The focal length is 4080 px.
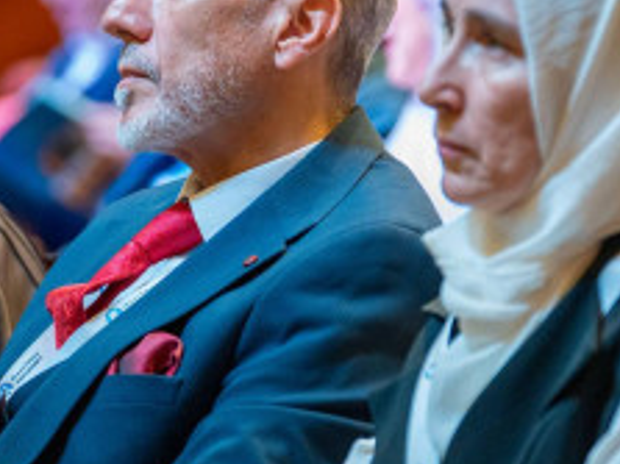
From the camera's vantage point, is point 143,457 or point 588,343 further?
point 143,457

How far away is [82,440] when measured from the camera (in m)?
5.44

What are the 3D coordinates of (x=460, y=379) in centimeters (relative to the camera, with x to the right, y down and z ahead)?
(16, 16, 442)

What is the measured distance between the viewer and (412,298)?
5328mm

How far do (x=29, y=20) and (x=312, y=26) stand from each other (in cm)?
1407

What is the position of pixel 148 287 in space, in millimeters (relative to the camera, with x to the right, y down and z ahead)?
(-228, 79, 5765)

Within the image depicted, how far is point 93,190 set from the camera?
439 inches

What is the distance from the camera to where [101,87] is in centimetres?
1339

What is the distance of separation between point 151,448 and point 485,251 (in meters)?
0.94

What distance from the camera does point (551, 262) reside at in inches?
169

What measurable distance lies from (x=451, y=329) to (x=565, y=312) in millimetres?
399

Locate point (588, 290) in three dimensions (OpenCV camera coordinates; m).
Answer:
(0.29, 0.06, 4.30)

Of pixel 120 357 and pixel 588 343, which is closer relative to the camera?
pixel 588 343

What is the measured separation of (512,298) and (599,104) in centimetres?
23

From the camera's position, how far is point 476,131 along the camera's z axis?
14.7 ft

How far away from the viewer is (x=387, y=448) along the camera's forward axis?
181 inches

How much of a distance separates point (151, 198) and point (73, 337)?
0.61 m

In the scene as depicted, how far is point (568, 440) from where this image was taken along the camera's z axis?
4177mm

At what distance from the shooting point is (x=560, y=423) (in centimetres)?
417

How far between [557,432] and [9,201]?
6.66 metres

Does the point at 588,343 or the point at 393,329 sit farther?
the point at 393,329
